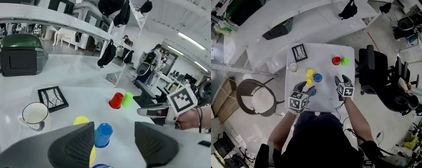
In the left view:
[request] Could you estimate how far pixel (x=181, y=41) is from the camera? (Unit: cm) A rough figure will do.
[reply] Depth: 272cm.
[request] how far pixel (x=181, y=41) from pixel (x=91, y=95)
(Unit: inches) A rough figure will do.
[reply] They're about 209in apart.
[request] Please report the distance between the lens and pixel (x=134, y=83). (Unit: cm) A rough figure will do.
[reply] Its depth is about 274cm.
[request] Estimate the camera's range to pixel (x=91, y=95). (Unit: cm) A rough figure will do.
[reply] About 45cm.
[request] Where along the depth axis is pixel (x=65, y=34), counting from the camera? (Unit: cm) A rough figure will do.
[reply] 309cm, roughly.
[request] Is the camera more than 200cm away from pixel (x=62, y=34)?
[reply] yep
